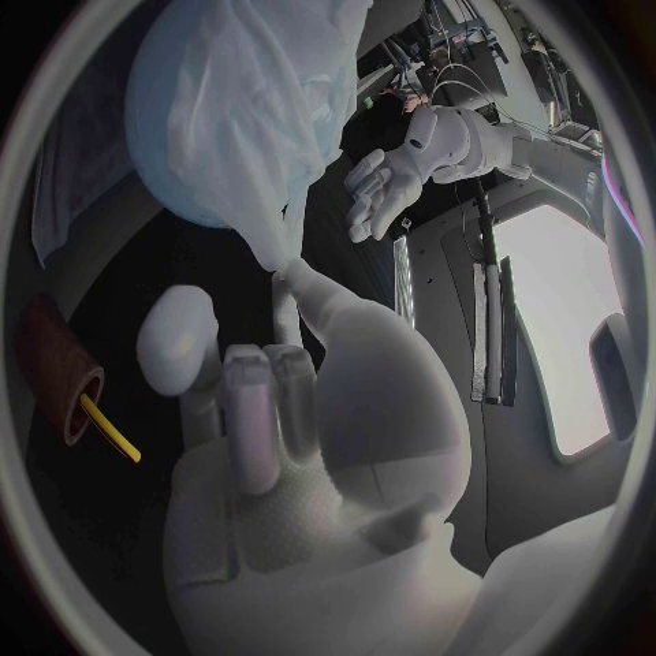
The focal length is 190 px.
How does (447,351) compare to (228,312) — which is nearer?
(228,312)

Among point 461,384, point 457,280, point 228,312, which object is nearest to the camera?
point 228,312

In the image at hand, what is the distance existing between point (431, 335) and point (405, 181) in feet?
6.327

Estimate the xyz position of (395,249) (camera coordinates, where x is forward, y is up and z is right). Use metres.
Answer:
(2.925, 1.077, 1.246)

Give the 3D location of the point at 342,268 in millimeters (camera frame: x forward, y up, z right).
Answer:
(1327, 348, 141)

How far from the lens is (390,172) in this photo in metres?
0.216

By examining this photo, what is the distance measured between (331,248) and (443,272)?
166.8 cm

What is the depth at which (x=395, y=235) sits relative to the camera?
2982 millimetres

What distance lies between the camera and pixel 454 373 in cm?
143.7

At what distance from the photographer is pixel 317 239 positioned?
1143mm

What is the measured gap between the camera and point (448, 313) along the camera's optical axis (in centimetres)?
175.3

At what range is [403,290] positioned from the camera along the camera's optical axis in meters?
2.377

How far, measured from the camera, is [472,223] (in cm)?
193.7

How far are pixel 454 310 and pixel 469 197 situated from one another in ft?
5.752

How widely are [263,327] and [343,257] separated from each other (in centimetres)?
89.2

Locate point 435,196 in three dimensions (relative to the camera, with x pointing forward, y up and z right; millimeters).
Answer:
(2327, 1671, 1777)

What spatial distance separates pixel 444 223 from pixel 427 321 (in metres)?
1.497

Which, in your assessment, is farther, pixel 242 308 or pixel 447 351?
pixel 447 351

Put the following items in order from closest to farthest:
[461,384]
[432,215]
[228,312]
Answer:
1. [228,312]
2. [461,384]
3. [432,215]

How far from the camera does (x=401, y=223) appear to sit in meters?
2.809

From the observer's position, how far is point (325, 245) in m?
1.212

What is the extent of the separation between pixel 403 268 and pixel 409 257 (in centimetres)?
21.6

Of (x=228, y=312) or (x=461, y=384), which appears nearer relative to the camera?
(x=228, y=312)
